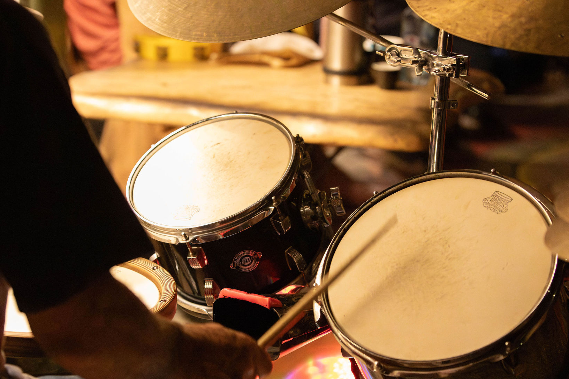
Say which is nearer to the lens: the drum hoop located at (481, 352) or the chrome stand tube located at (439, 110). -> It looks like the drum hoop is nearer.
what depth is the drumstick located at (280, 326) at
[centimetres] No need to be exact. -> I'd estimate 89 cm.
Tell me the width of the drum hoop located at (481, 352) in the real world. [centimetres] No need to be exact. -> 30 cm or so.
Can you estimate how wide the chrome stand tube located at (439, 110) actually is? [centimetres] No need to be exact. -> I'd say 2 cm.
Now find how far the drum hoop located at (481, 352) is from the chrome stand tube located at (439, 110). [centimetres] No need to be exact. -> The distance is about 46 cm.
